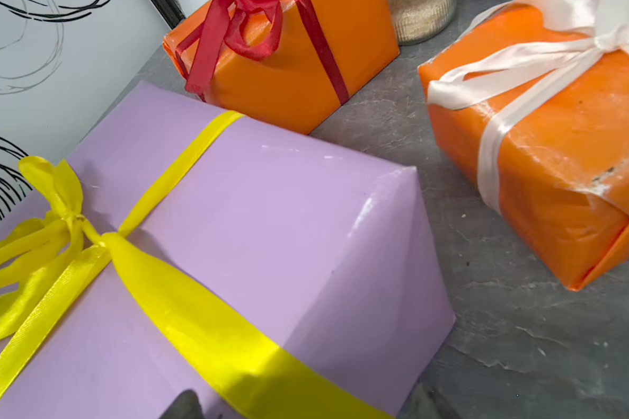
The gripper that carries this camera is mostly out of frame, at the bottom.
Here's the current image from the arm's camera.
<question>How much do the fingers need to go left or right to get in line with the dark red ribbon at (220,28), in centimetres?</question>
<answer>Left: 7.4 centimetres</answer>
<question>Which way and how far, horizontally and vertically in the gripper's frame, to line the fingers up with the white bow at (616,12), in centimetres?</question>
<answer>Right: 14.7 centimetres, up: 8.8 centimetres</answer>
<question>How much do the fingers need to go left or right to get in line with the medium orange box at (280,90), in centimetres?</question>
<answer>Left: 2.6 centimetres</answer>
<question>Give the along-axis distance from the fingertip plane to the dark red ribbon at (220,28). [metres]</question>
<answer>0.259 metres</answer>
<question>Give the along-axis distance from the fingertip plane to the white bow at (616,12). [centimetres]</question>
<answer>12.9 centimetres</answer>
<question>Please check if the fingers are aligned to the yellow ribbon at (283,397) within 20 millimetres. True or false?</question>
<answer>True</answer>
